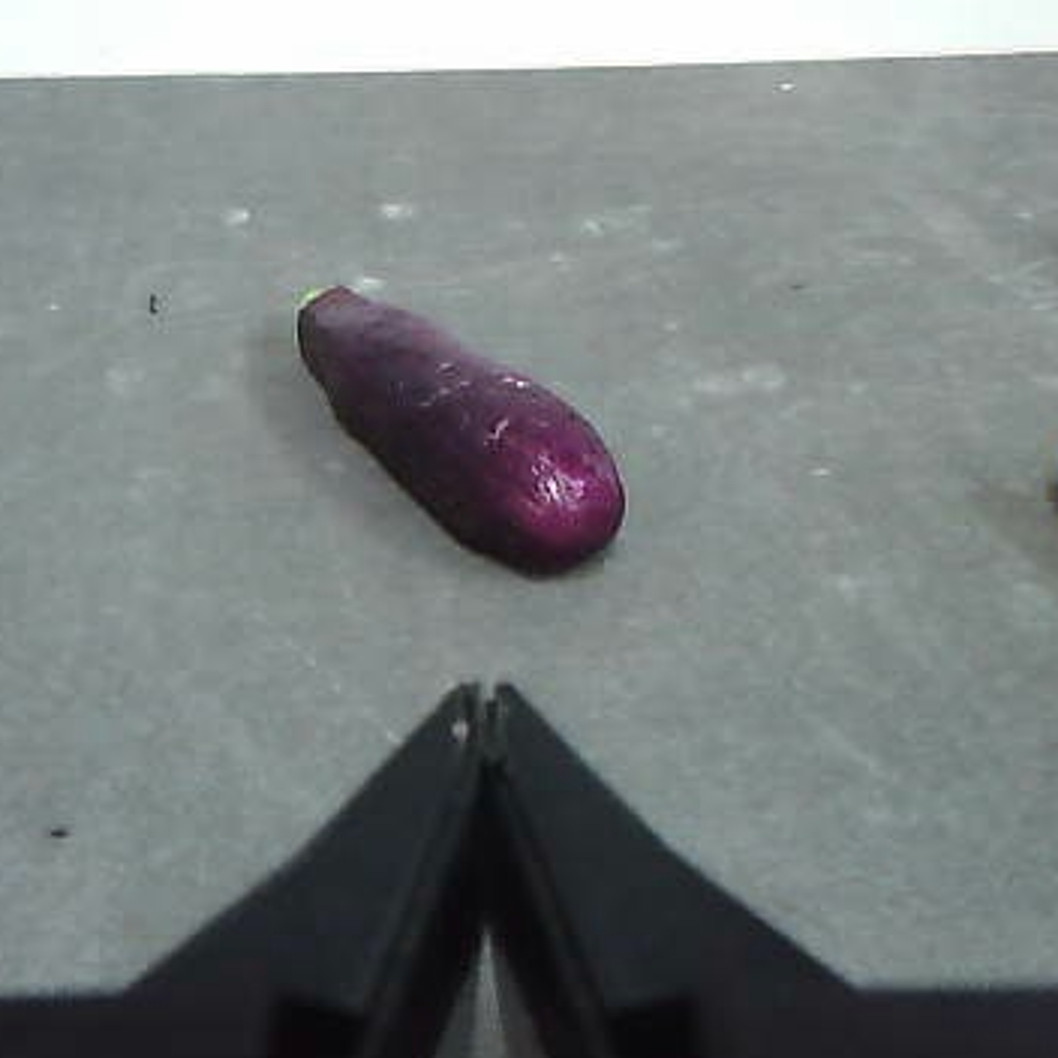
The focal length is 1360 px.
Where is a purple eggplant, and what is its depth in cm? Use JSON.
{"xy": [461, 434], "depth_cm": 34.7}
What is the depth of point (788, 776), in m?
0.292
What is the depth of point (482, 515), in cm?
34.2
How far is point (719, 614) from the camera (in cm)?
33.8
